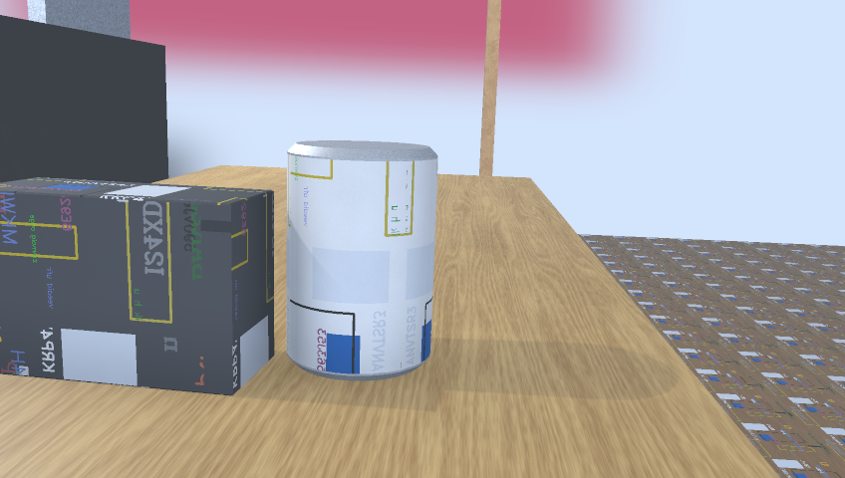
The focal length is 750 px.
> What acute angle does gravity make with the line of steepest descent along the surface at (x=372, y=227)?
about 0 degrees
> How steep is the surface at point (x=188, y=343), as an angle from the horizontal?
about 90 degrees
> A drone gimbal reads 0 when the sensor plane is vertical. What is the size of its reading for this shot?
about 10 degrees
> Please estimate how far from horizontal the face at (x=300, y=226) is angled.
about 90 degrees
